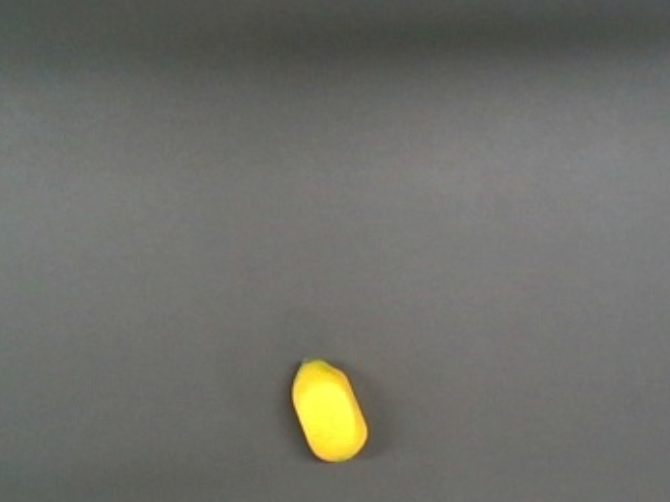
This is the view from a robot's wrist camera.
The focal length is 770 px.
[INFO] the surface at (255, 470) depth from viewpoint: 59.5 cm.
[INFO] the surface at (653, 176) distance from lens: 57.0 cm.
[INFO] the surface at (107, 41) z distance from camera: 58.1 cm.
